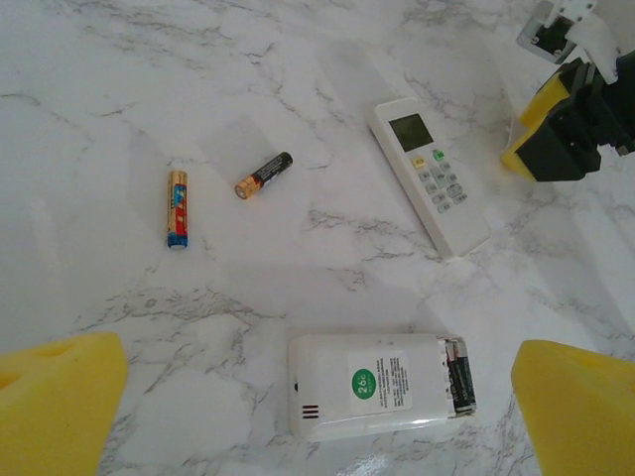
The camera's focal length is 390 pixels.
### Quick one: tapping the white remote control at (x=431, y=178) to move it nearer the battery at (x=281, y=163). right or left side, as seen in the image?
Right.

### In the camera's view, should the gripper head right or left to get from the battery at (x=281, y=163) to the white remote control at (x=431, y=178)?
Right.

